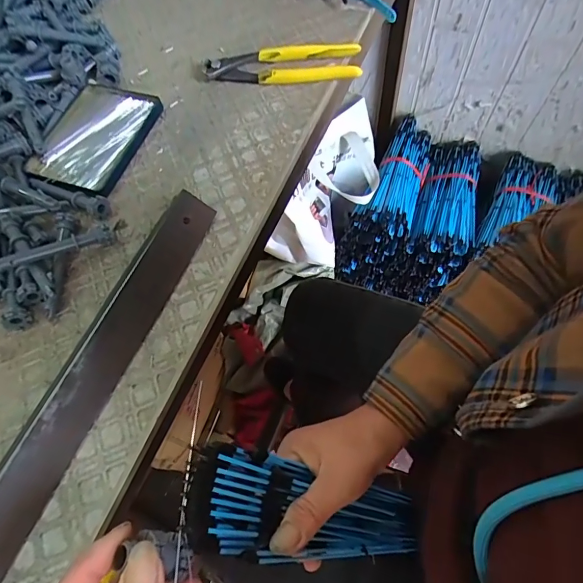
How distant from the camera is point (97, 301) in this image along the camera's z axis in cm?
33.9

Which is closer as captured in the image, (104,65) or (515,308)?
(515,308)

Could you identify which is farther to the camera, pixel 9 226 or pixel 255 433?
pixel 255 433

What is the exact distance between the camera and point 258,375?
97.2 cm

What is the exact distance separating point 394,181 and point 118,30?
1.704ft

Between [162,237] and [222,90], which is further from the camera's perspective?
[222,90]

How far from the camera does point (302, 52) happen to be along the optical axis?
0.431 metres

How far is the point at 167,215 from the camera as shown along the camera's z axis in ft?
1.105

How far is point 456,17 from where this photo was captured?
0.662 meters

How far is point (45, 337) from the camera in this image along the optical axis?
32.9 centimetres

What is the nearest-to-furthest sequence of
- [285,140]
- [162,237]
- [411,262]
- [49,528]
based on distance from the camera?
[49,528] → [162,237] → [285,140] → [411,262]

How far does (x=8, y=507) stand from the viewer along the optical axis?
263mm

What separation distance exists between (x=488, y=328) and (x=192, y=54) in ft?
1.393

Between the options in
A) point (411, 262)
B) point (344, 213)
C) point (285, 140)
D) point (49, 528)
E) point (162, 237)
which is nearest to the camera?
point (49, 528)

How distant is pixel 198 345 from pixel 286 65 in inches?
12.36

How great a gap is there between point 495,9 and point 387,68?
0.207 meters

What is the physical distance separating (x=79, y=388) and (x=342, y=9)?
48.1 centimetres

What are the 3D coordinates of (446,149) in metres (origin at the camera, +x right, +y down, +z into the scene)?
(0.337, -0.309, 0.872)

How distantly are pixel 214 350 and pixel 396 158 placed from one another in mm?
608

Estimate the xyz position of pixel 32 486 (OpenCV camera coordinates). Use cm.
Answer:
(-17.5, 13.2, 27.2)

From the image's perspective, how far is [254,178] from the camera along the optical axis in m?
0.380

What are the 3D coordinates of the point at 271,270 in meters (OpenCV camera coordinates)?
(-0.048, -0.051, 0.966)

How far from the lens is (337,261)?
0.945m
